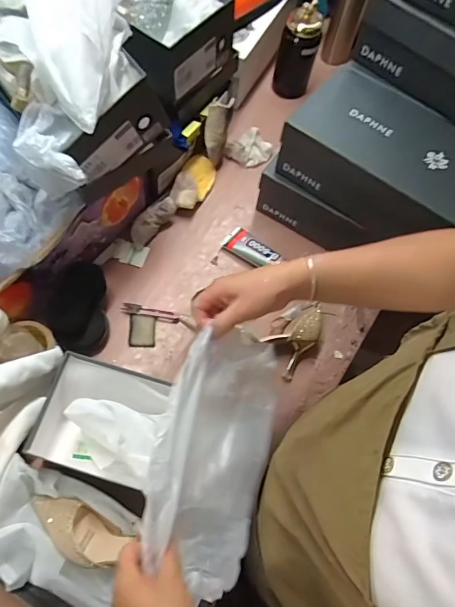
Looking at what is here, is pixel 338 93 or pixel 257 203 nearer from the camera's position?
pixel 338 93

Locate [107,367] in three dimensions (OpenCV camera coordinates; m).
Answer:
(-0.180, 0.098, 0.593)

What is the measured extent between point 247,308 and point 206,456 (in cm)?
19.6

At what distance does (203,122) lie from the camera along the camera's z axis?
0.817 meters

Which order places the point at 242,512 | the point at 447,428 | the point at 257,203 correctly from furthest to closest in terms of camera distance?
the point at 257,203, the point at 242,512, the point at 447,428

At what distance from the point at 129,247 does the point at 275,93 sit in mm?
510

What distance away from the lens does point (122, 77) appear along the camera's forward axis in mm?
575

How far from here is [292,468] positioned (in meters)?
0.411

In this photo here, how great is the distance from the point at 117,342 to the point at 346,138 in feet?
1.563

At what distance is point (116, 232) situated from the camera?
765mm

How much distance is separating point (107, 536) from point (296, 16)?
0.984m

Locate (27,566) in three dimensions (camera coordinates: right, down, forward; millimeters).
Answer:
(-272, 357, 491)

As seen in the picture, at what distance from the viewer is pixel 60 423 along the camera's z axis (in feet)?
1.962

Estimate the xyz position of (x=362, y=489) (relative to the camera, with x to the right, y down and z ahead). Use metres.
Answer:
(0.093, 0.131, 0.280)

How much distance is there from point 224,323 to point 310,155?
0.355 metres

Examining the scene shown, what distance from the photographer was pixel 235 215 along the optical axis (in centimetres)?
84.9

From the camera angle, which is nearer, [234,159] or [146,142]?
[146,142]

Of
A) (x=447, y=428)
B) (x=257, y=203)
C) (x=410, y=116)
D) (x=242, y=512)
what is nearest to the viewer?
(x=447, y=428)

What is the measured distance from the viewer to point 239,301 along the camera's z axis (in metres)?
0.472

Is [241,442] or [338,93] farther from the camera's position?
[338,93]

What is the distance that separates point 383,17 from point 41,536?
88.5 cm

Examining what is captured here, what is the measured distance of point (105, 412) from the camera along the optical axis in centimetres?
54.9

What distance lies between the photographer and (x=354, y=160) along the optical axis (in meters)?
0.651
